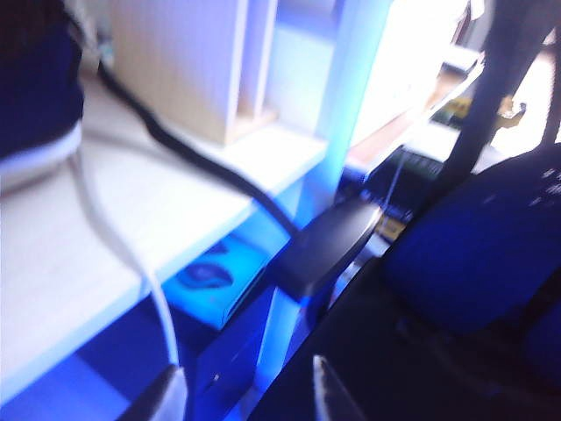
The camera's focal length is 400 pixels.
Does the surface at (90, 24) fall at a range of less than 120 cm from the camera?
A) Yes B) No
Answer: A
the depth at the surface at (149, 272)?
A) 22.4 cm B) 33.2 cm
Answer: B
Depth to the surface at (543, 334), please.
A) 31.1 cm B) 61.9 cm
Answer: B
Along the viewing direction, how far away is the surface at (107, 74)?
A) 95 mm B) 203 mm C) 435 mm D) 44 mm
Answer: C
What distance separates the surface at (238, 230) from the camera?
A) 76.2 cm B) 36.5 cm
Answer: A
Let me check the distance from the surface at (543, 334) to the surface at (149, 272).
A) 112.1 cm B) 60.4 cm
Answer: B
